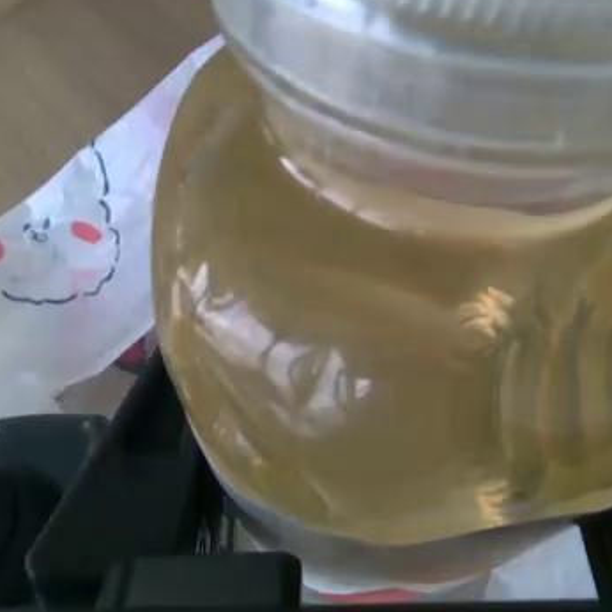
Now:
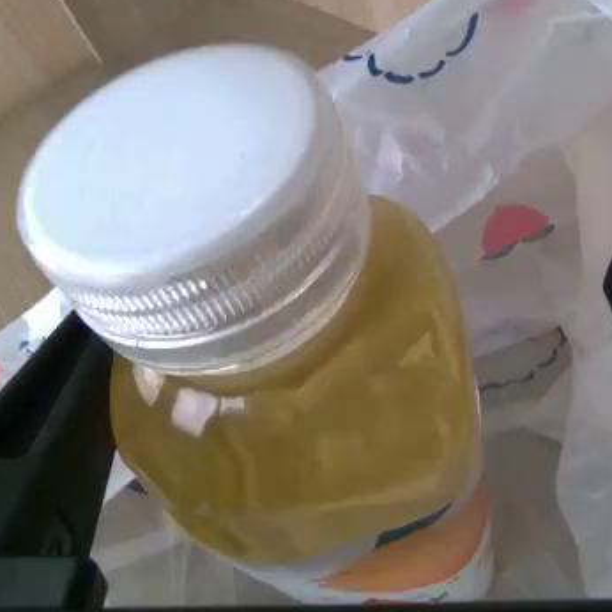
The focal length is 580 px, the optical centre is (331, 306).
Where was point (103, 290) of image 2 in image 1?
moved
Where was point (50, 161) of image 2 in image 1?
moved
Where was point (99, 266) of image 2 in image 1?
moved
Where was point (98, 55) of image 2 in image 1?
out of view
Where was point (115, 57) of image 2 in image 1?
out of view
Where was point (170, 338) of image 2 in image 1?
moved
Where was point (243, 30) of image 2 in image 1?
out of view
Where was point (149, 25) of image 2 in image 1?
out of view
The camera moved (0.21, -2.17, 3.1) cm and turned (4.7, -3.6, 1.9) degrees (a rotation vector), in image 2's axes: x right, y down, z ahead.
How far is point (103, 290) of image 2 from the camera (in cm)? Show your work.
Match in image 1: it moved, so can't triangulate
Depth: about 6.3 cm
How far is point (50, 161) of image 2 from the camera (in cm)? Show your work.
Match in image 1: it moved, so can't triangulate
Depth: about 7.0 cm
